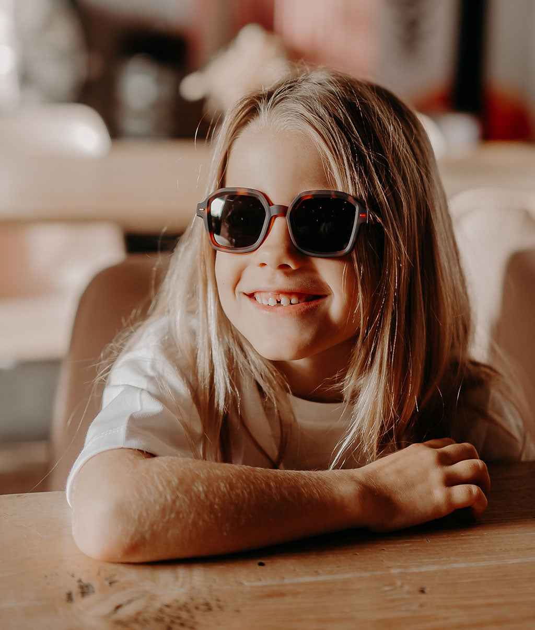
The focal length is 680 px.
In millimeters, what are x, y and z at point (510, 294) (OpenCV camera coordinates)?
(479, -41, 1335)

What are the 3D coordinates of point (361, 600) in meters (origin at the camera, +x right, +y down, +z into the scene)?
(0.07, 0.22, 0.52)

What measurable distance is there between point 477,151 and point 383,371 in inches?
113

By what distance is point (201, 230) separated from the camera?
0.94 meters

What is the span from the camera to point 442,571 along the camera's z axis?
564 millimetres

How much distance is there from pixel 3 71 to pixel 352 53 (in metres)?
1.87

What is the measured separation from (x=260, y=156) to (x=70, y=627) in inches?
22.2

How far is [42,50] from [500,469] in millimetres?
3480

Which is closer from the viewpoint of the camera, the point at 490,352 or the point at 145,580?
the point at 145,580

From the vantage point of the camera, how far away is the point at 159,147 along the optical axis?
290cm

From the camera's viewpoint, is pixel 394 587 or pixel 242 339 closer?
pixel 394 587

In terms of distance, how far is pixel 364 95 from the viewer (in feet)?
2.89

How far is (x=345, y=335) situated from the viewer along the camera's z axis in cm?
89

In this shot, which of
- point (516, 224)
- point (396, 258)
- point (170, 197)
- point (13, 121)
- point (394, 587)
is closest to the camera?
point (394, 587)

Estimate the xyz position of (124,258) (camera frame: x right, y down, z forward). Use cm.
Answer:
(-28, -11, 130)

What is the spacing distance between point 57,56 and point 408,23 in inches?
75.3

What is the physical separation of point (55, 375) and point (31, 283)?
0.87 metres

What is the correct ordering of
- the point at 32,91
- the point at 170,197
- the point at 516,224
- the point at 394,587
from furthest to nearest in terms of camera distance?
the point at 32,91 > the point at 170,197 > the point at 516,224 > the point at 394,587

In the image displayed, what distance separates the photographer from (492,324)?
1373mm

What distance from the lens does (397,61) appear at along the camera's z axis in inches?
148

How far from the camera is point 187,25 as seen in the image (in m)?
3.71

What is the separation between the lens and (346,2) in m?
3.65

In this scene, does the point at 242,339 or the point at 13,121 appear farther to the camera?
the point at 13,121
